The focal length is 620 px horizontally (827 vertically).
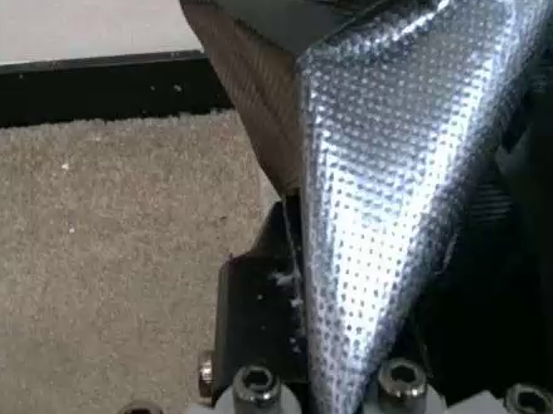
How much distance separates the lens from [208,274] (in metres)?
0.52

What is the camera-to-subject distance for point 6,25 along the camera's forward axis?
54.6cm

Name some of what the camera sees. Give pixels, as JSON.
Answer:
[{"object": "trash bag", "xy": [403, 110]}]

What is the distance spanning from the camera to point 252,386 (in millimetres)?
105

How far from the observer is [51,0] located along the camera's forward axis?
541 millimetres

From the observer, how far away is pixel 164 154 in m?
0.59

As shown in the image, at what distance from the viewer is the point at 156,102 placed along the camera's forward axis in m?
0.61

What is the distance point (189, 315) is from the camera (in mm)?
496

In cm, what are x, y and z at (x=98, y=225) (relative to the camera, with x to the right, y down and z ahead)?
(-15.9, 1.3, 54.3)

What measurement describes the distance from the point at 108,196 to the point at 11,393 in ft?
0.53

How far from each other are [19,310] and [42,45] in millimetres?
191

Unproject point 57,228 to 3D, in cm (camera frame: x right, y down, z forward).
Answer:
(-19.5, 1.4, 53.8)

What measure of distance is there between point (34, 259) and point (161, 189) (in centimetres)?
12.2

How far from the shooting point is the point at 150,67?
590 millimetres
